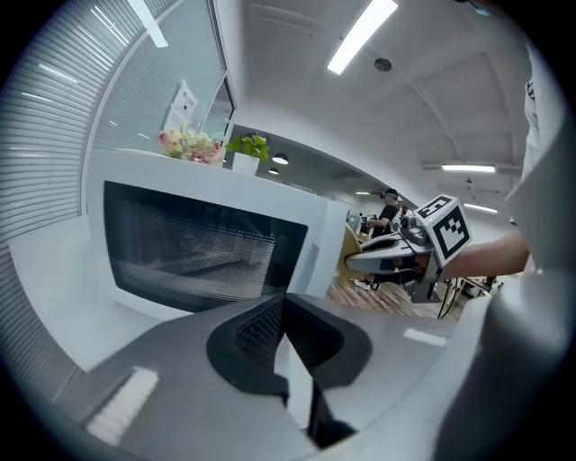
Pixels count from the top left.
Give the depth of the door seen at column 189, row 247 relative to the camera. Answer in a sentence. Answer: It's 13.8 centimetres away.
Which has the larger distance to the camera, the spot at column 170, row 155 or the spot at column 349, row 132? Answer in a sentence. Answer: The spot at column 349, row 132 is deeper.
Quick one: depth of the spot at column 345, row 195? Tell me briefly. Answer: Around 451.3 centimetres.
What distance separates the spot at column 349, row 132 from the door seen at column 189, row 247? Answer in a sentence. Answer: That's roughly 349.8 centimetres.
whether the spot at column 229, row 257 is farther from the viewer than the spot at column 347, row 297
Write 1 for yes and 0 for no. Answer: 0
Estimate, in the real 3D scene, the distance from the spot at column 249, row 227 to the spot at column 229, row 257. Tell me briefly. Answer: Around 4.4 centimetres.
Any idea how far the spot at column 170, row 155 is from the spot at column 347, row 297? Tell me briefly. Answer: Roughly 210.6 centimetres in a straight line.
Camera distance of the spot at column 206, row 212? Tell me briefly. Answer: Somewhere near 13.0 centimetres.
